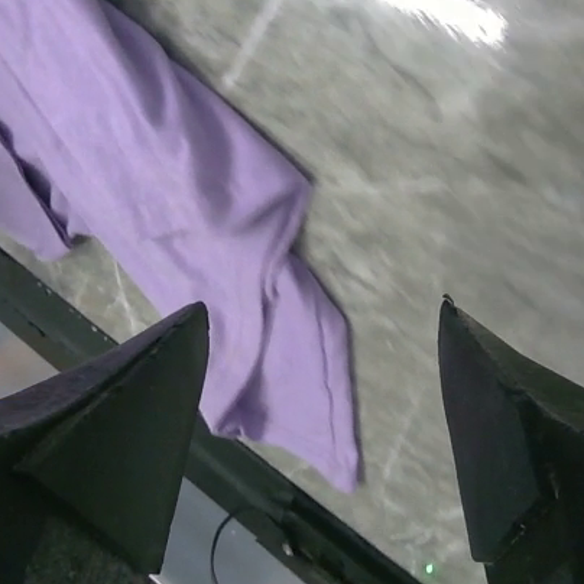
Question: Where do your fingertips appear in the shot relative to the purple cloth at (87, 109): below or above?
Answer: The fingertips appear below the purple cloth at (87, 109) in the shot.

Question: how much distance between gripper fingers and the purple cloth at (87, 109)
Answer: I estimate 6.7 in.

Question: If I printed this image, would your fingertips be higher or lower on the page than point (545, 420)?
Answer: In the image, the fingertips appear higher than point (545, 420).

